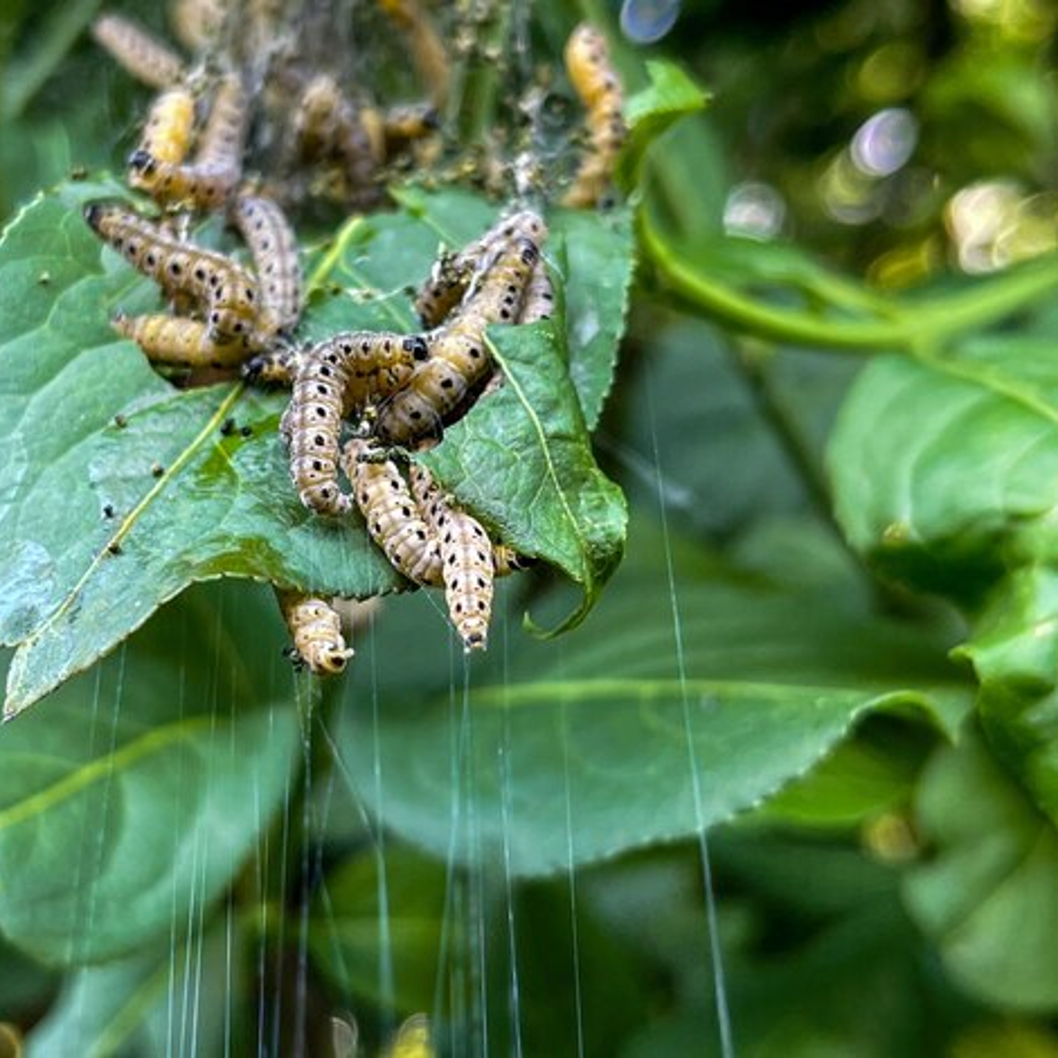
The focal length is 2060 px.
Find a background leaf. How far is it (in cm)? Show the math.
Pixel: (617, 716)
Opposite edges: (352, 779), (937, 649)
Apparent size = sqrt((937 - 352)^2 + (779 - 649)^2) = 599 px
Real size: about 5.4 cm
Depth = focal length * real size / apparent size = 2060 * 5.4 / 599 = 18.6 cm
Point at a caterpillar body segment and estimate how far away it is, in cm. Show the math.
Pixel: (460, 347)
Opposite edges: (392, 442), (534, 244)
Apparent size = sqrt((534 - 392)^2 + (442 - 244)^2) = 244 px
Real size: about 1.7 cm
Depth = focal length * real size / apparent size = 2060 * 1.7 / 244 = 14.4 cm
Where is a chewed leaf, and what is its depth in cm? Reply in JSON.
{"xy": [196, 449], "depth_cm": 14.4}
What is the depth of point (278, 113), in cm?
19.7
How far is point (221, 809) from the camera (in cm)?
18.5
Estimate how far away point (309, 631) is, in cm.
13.6
